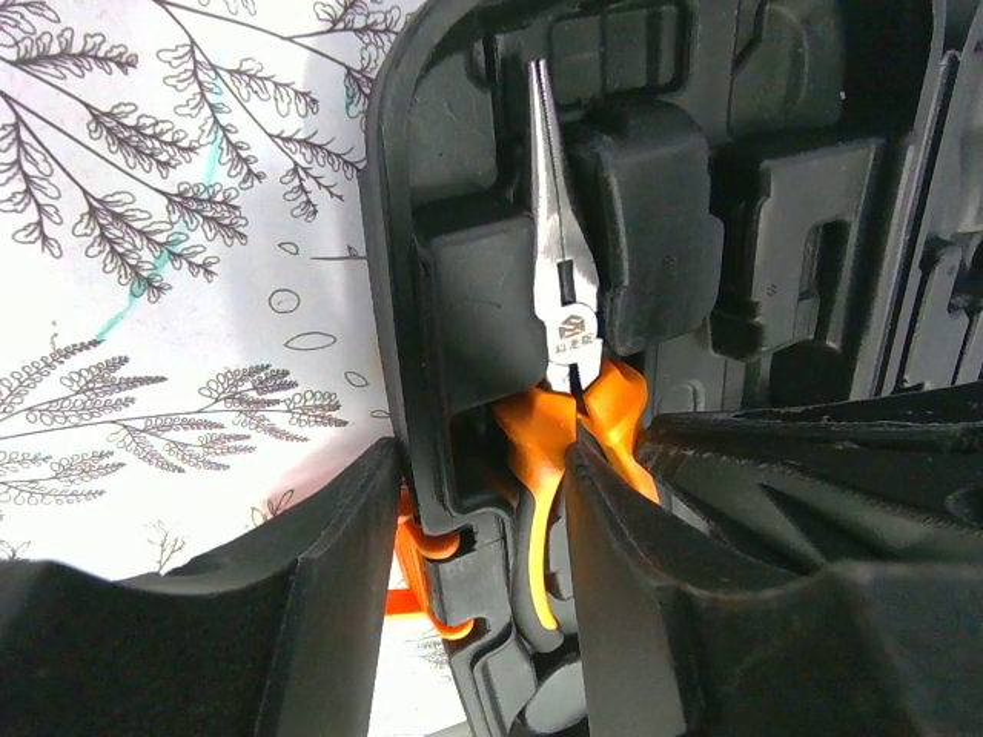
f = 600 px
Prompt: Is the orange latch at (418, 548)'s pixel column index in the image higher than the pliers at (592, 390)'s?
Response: No.

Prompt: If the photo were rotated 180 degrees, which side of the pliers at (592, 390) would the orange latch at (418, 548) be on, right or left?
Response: Right.

